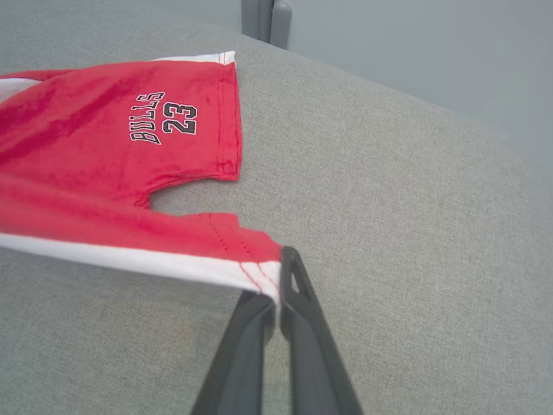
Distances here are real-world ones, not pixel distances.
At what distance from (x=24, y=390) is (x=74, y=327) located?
5.6 cm

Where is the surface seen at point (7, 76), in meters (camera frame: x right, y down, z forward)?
(-0.249, -0.122, 0.258)

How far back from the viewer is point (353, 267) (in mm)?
243

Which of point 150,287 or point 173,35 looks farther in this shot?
point 173,35

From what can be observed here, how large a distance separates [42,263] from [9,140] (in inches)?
4.50

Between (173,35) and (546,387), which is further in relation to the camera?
(173,35)

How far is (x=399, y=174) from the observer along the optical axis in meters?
0.293

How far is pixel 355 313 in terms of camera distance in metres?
0.228

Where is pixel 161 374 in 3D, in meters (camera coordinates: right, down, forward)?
(-0.085, 0.123, 0.198)

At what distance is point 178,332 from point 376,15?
62.3 centimetres

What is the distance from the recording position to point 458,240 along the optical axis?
27.2 cm

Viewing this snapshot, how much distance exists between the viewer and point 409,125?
33.1cm

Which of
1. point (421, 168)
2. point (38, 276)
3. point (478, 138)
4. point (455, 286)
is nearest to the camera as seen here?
point (38, 276)

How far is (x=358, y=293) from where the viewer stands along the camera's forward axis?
0.235 metres

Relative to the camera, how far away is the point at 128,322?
0.680 ft

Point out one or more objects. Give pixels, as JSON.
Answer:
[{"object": "white-striped leg hem", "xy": [264, 271]}]

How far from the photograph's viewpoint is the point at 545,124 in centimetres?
58.6

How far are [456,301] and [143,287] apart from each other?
26.7 cm
